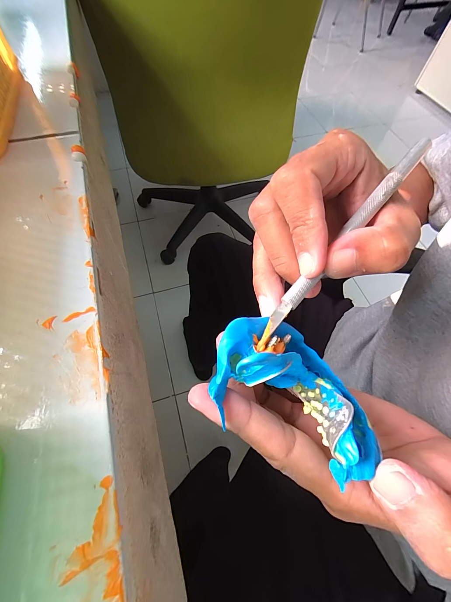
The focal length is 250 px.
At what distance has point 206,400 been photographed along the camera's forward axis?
101 millimetres

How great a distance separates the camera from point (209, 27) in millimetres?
693

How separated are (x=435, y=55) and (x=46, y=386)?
7.997 ft

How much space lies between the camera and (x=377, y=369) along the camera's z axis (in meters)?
0.27

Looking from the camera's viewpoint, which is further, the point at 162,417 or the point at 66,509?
the point at 162,417

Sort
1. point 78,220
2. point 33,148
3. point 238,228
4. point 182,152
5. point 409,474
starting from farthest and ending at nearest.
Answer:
point 238,228
point 182,152
point 33,148
point 78,220
point 409,474

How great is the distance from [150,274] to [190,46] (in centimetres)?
75.4

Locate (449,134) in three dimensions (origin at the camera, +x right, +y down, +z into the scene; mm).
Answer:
(232, -173, 263)

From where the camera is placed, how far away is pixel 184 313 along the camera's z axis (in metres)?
0.96

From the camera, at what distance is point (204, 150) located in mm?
678

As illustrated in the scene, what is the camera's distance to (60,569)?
0.07 meters

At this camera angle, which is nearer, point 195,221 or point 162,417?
point 162,417

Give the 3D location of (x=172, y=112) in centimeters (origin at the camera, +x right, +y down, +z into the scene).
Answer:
(-12.5, -44.8, 60.3)

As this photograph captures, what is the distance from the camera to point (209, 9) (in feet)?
2.06

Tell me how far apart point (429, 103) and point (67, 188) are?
2445 mm

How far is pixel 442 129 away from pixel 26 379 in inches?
100.57

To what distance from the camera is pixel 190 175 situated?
0.71 metres

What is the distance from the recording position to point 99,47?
532 millimetres

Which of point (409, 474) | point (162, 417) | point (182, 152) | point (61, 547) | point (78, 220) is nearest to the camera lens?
point (61, 547)

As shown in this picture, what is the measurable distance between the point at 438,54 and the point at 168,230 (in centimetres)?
190.2

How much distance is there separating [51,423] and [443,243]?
0.31 meters

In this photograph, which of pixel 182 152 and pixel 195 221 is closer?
pixel 182 152

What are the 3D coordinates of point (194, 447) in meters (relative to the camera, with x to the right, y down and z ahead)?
(-0.092, 0.439, 0.758)
